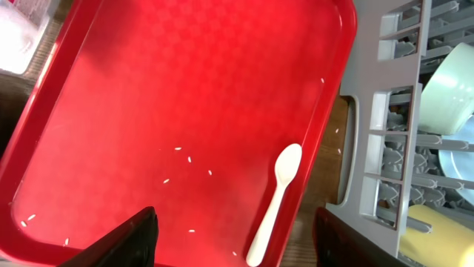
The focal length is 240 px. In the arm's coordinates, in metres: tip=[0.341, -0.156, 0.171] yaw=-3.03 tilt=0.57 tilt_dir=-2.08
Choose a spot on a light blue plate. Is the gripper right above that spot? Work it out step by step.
Light blue plate: pixel (456, 162)
Spot straight below the gripper: (179, 164)
Error right in the picture ≈ 0.414 m
Error up in the picture ≈ -0.009 m
Picture right, in the arm's axes = (cos(yaw), sin(yaw)) = (cos(-3.03), sin(-3.03)) = (-0.994, -0.111)
Picture up, in the arm's axes = (-sin(yaw), cos(yaw)) = (0.111, -0.994)
Move = error right * picture right + error up * picture up = 0.414 * (-0.994, -0.111) + (-0.009) * (0.111, -0.994) = (-0.413, -0.037) m
Goal = tip + move = (0.341, -0.156) + (-0.413, -0.037) = (-0.072, -0.193) m
Distance to move = sqrt((-0.413)^2 + (-0.037)^2) = 0.415 m
Lined up (within 0.02 m)? 0.415 >= 0.02, so no
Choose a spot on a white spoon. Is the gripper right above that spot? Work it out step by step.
White spoon: pixel (289, 159)
Spot straight below the gripper: (179, 164)
Error right in the picture ≈ 0.133 m
Error up in the picture ≈ 0.001 m
Picture right, in the arm's axes = (cos(yaw), sin(yaw)) = (cos(-3.03), sin(-3.03)) = (-0.994, -0.111)
Picture up, in the arm's axes = (-sin(yaw), cos(yaw)) = (0.111, -0.994)
Move = error right * picture right + error up * picture up = 0.133 * (-0.994, -0.111) + 0.001 * (0.111, -0.994) = (-0.132, -0.016) m
Goal = tip + move = (0.341, -0.156) + (-0.132, -0.016) = (0.209, -0.172) m
Distance to move = sqrt((-0.132)^2 + (-0.016)^2) = 0.133 m
Lined up (within 0.02 m)? 0.133 >= 0.02, so no
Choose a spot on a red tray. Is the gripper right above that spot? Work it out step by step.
Red tray: pixel (204, 76)
Spot straight below the gripper: (179, 164)
Error right in the picture ≈ 0.027 m
Error up in the picture ≈ 0.097 m
Picture right, in the arm's axes = (cos(yaw), sin(yaw)) = (cos(-3.03), sin(-3.03)) = (-0.994, -0.111)
Picture up, in the arm's axes = (-sin(yaw), cos(yaw)) = (0.111, -0.994)
Move = error right * picture right + error up * picture up = 0.027 * (-0.994, -0.111) + 0.097 * (0.111, -0.994) = (-0.016, -0.099) m
Goal = tip + move = (0.341, -0.156) + (-0.016, -0.099) = (0.325, -0.255) m
Distance to move = sqrt((-0.016)^2 + (-0.099)^2) = 0.100 m
Lined up (within 0.02 m)? 0.100 >= 0.02, so no
